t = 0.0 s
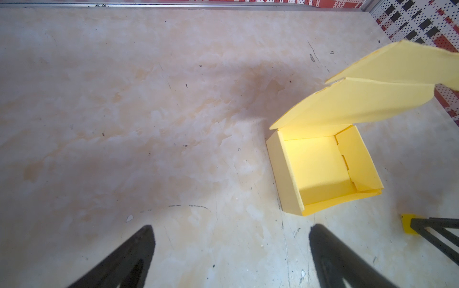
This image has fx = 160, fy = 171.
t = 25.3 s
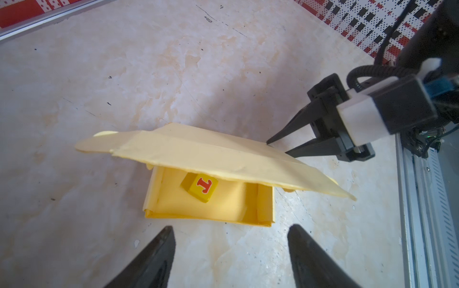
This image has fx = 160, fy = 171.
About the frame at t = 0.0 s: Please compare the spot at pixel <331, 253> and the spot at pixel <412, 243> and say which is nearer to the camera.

spot at pixel <331, 253>

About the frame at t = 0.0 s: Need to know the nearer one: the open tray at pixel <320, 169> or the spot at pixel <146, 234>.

spot at pixel <146, 234>

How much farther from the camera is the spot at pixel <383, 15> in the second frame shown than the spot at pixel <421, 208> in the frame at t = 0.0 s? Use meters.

0.253

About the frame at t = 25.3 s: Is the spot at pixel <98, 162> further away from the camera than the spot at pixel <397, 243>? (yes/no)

No.

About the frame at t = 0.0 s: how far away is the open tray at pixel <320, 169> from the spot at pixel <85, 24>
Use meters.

0.434

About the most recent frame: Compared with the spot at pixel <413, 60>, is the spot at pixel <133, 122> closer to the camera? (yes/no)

No.

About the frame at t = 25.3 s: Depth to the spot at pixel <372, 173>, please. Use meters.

0.346

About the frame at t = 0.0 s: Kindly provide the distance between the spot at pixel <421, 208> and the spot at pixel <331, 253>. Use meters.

0.392

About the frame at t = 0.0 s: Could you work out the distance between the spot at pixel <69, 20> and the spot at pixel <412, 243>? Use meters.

0.644

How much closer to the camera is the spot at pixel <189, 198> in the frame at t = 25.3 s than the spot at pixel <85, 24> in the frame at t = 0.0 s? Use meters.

0.034

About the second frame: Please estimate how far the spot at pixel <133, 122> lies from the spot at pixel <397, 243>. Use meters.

0.488

